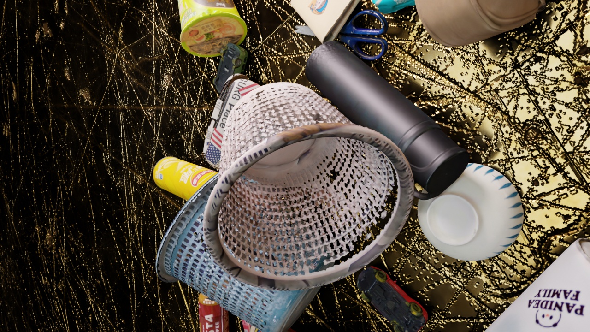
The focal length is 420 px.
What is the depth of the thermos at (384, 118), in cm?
52.4
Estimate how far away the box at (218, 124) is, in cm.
71.4
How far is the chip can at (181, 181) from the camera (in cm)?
78.3
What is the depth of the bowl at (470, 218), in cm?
49.3
